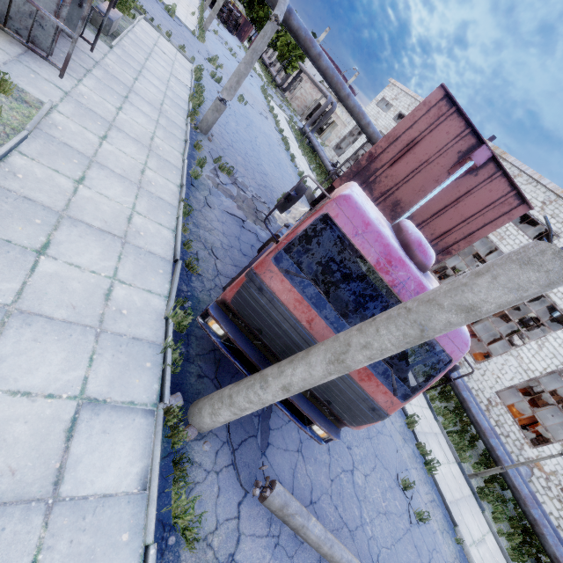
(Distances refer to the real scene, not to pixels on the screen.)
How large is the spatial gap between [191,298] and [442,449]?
10925 millimetres

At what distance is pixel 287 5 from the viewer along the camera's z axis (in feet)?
33.5

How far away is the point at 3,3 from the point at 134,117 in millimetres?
3031

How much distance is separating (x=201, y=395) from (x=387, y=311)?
11.4 feet

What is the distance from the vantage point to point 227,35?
4141cm

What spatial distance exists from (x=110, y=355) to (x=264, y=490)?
305cm

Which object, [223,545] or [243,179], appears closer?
[223,545]

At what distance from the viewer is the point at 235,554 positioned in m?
3.71

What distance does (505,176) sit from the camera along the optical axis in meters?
5.60

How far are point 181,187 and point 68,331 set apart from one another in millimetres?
5291

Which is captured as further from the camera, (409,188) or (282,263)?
(409,188)

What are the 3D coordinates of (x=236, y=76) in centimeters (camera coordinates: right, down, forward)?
(-170, -770, 1055)

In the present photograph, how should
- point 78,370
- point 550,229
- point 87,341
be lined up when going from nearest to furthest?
point 550,229 < point 78,370 < point 87,341

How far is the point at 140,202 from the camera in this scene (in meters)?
6.37

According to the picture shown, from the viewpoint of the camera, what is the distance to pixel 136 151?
7.43 metres

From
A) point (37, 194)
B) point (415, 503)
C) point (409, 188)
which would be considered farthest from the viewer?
point (415, 503)

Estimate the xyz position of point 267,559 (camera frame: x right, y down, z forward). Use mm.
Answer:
(-192, 3913, 3969)

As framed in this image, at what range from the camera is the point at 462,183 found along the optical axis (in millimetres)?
5875

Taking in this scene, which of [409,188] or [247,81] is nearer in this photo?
[409,188]

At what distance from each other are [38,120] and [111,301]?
13.2ft

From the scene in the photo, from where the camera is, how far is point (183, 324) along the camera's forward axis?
491 centimetres

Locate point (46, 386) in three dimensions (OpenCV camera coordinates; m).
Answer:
(-2.77, 1.24, 3.31)

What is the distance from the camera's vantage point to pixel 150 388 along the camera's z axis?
4.16 meters
